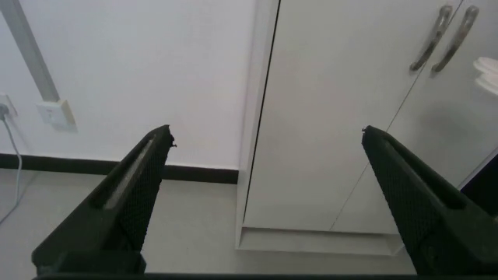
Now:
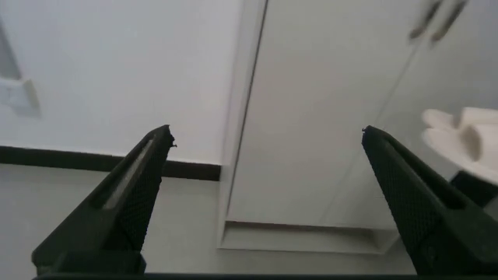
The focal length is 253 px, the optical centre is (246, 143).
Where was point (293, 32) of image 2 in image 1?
[298, 72]
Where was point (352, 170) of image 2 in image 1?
[360, 183]
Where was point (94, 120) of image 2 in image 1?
[123, 134]
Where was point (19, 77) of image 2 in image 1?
[57, 99]
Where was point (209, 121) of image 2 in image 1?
[226, 132]
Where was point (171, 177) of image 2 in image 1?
[192, 181]
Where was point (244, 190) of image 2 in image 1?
[259, 201]
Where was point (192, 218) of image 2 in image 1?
[213, 221]
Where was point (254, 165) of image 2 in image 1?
[266, 181]
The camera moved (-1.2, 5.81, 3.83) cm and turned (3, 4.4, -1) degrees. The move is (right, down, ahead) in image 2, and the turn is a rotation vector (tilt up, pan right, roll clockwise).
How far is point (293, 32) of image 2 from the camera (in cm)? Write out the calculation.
Match in image 1: (298, 72)
Lens distortion: small
With the camera's turn undone = (298, 72) rotated by (-3, -4.4, 1) degrees = (279, 88)
Disparity in y = 88 − 32 = 56 px
Pixels from centre = 88 − 143 = -55 px
Depth = (focal length × move down − pixels from centre × move ahead) / disparity = (253 × 5.81 − (-55) × 3.83) / 56 = (1469.93 − (-210.65)) / 56 = 1680.58 / 56 = 30.0 cm
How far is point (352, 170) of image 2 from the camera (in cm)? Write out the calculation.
Match in image 1: (360, 183)
Lens distortion: small
With the camera's turn undone = (360, 183) rotated by (-3, -4.4, 1) degrees = (338, 197)
Disparity in y = 197 − 170 = 27 px
Pixels from centre = 197 − 143 = 54 px
Depth = (focal length × move down − pixels from centre × move ahead) / disparity = (253 × 5.81 − 54 × 3.83) / 27 = (1469.93 − 206.82) / 27 = 1263.11 / 27 = 46.8 cm
